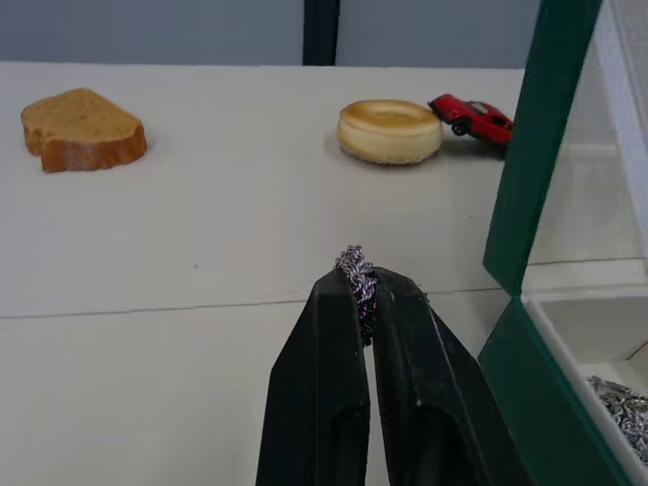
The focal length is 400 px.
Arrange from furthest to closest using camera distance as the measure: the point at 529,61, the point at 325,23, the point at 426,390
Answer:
1. the point at 325,23
2. the point at 529,61
3. the point at 426,390

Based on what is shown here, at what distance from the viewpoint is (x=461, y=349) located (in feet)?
0.23

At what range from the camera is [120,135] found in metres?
0.32

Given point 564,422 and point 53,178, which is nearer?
point 564,422

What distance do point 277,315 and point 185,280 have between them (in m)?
0.06

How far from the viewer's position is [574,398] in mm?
135

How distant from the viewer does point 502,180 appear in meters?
0.16

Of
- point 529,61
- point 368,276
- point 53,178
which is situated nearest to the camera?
point 368,276

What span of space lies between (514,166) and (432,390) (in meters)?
0.12

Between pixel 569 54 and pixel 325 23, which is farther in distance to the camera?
pixel 325 23

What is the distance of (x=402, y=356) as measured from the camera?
6.8 centimetres

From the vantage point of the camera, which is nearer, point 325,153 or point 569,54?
point 569,54

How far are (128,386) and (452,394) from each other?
174 mm

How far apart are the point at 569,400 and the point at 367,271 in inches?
3.80

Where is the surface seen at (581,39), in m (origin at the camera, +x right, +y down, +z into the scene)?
(0.081, -0.063, 0.124)

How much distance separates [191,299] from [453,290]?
15.4 cm

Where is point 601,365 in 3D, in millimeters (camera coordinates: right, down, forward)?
(138, 61, 196)

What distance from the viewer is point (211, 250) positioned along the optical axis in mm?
261

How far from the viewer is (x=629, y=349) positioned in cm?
19.2

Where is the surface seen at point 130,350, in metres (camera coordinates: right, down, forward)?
(-0.098, 0.055, 0.203)

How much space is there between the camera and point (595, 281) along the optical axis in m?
0.18

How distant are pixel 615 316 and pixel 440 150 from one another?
236 mm

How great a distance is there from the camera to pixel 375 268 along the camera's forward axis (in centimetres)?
9.4
